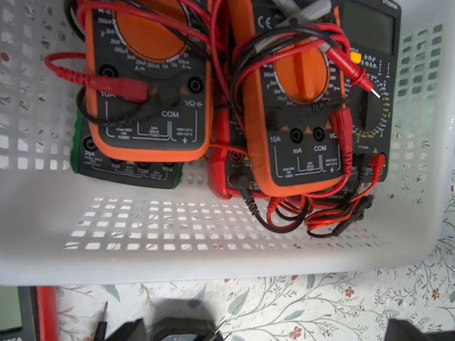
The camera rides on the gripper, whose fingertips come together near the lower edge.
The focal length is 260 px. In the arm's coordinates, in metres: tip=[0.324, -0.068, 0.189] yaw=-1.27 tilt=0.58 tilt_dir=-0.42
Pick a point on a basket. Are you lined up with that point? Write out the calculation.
Basket: pixel (174, 265)
Where the gripper would land: (217, 271)
Offset right in the picture ≈ -0.025 m
Offset up in the picture ≈ 0.007 m
Picture right, in the arm's axes = (cos(yaw), sin(yaw)) = (cos(-1.27), sin(-1.27)) = (0.296, -0.955)
Picture up, in the arm's axes = (-sin(yaw), cos(yaw)) = (0.955, 0.296)
Move = offset right * picture right + offset up * picture up = -0.025 * (0.296, -0.955) + 0.007 * (0.955, 0.296) = (-0.001, 0.026) m
Goal = tip + move = (0.324, -0.068) + (-0.001, 0.026) = (0.323, -0.042) m
Length of the move = sqrt((-0.001)^2 + 0.026^2) = 0.026 m
Lined up (within 0.02 m)? 0.026 >= 0.02, so no
